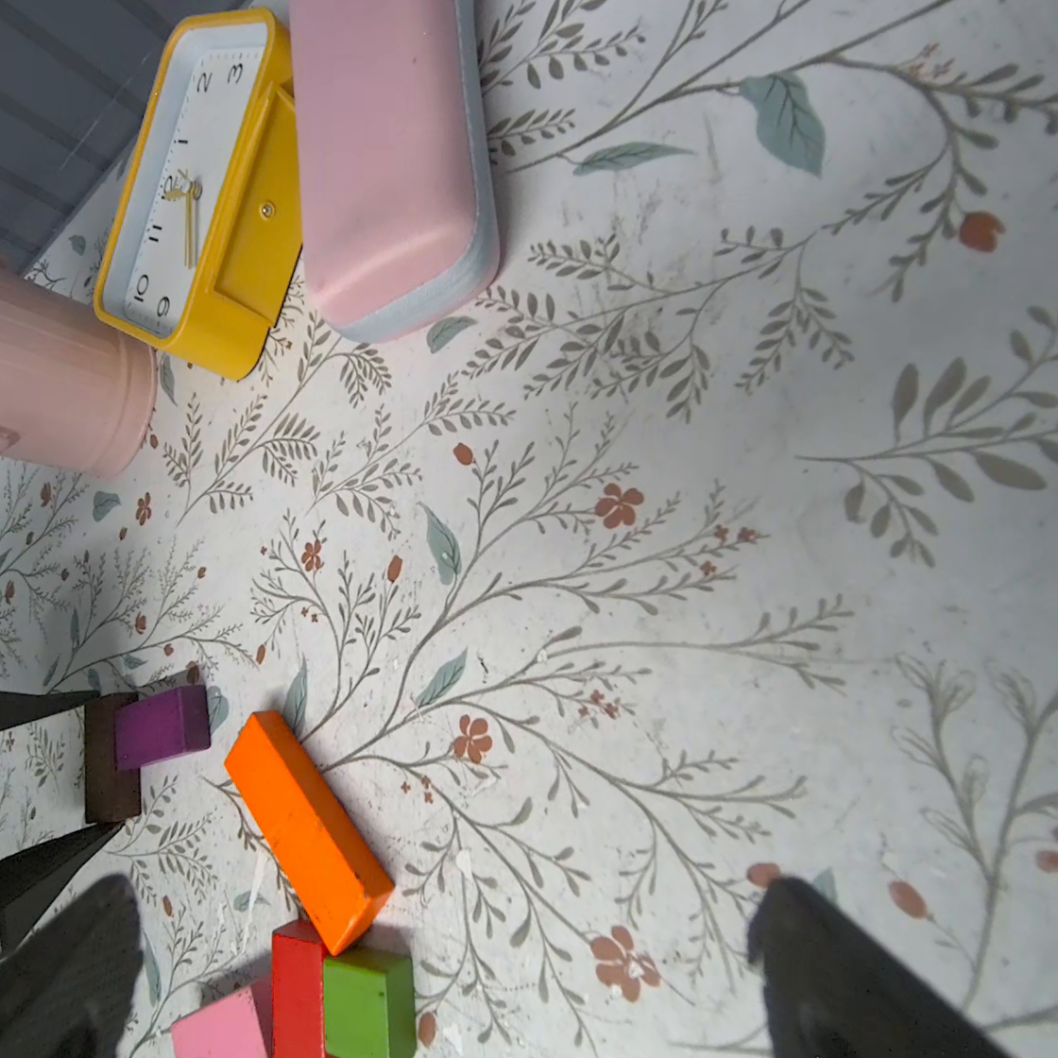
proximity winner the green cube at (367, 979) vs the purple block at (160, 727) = The green cube
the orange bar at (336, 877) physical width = 3.3 cm
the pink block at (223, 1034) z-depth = 25.8 cm
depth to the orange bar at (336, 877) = 23.4 cm
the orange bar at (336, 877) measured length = 9.1 cm
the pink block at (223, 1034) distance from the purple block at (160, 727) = 12.4 cm
